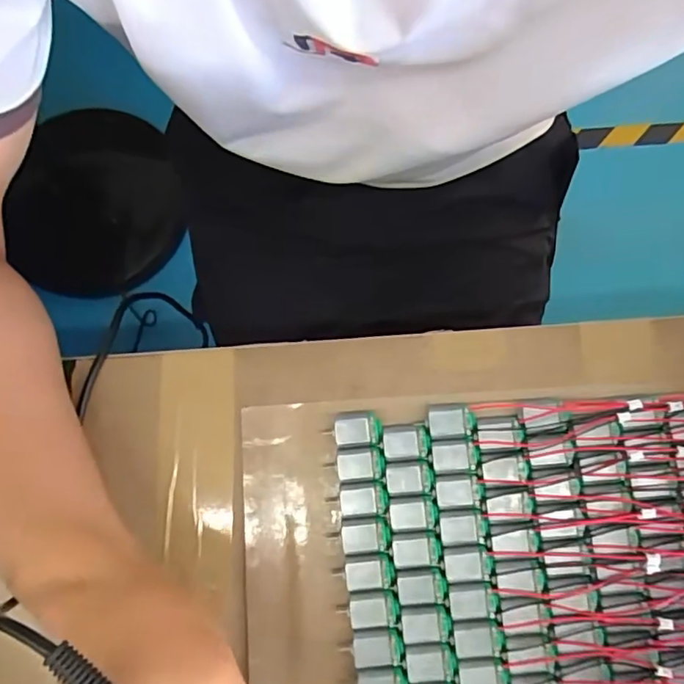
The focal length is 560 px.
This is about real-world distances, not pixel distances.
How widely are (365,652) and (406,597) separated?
36mm

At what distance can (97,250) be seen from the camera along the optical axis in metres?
1.228

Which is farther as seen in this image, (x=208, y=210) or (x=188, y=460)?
(x=208, y=210)

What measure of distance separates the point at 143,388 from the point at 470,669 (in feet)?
0.803

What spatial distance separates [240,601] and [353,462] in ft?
0.336

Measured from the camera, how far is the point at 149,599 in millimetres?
239

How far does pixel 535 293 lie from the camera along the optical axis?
1.826 feet

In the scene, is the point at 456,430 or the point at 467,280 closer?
the point at 456,430

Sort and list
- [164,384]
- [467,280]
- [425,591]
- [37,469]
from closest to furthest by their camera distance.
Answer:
[37,469], [425,591], [164,384], [467,280]

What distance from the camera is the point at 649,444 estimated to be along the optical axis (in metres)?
0.313

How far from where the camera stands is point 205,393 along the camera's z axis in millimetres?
338

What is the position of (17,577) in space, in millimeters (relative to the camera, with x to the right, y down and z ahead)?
(-145, 105, 248)

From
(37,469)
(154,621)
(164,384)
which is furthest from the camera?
(164,384)

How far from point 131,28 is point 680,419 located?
35.6 cm

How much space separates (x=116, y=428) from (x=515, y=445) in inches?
9.30

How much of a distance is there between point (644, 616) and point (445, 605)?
0.351ft

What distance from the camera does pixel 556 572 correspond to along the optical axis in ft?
1.001

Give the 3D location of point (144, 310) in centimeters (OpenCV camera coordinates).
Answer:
(-39.0, -6.2, 109.6)

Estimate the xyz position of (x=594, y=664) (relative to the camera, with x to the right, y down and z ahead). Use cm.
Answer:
(13.4, 17.2, 29.6)

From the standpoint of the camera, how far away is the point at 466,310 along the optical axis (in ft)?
1.775

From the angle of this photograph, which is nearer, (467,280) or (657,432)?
(657,432)

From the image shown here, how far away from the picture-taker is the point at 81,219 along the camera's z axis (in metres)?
1.207

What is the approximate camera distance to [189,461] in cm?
33.1
